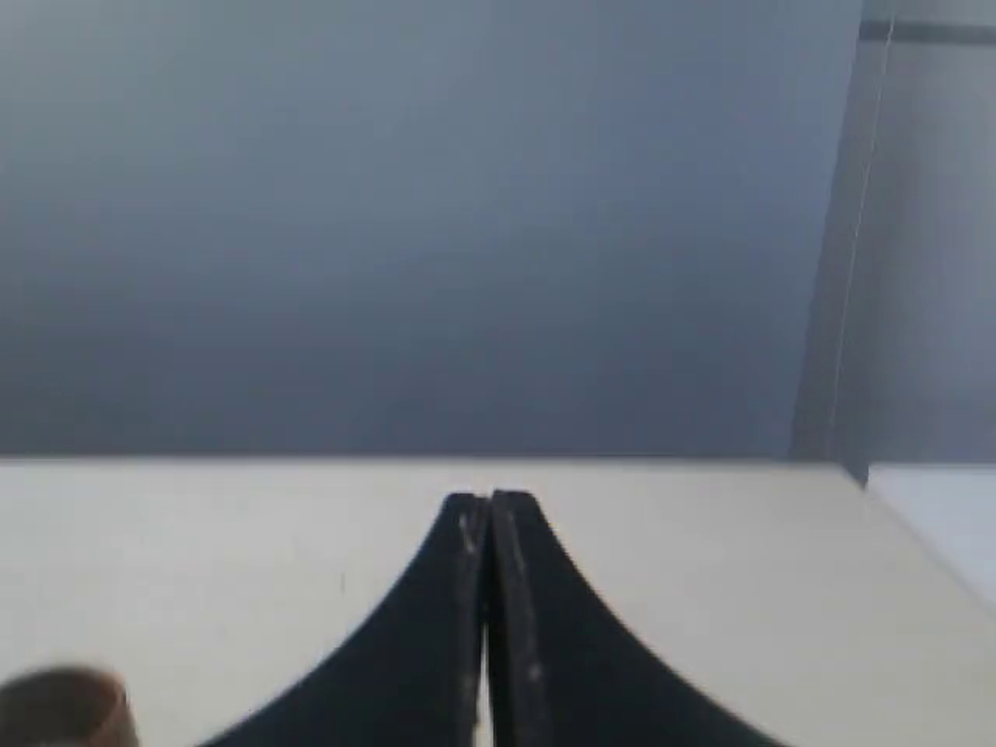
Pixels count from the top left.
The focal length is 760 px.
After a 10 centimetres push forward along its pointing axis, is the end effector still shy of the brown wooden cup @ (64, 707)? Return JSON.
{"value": true}
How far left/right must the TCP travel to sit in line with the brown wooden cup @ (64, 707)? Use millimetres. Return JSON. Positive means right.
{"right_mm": -190}
